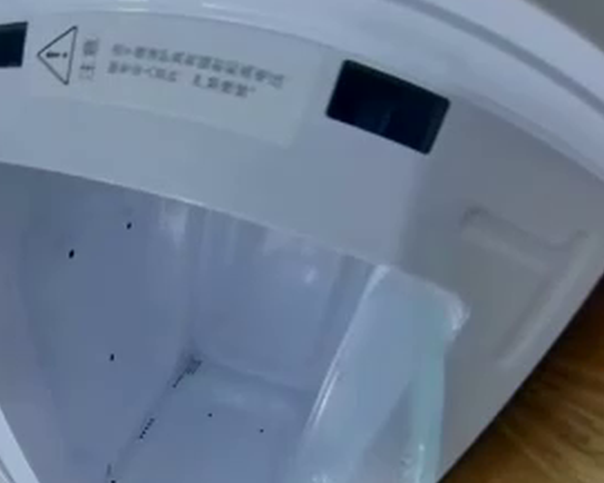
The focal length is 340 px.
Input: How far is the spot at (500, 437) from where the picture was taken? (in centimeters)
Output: 10.0 centimeters
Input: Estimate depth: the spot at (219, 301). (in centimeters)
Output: 39.3 centimeters
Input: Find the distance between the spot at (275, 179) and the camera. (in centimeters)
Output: 7.7 centimeters
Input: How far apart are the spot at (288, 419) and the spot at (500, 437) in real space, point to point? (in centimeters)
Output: 32.3 centimeters
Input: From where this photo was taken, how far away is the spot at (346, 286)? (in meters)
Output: 0.366 meters
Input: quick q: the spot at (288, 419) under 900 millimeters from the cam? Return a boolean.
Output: True
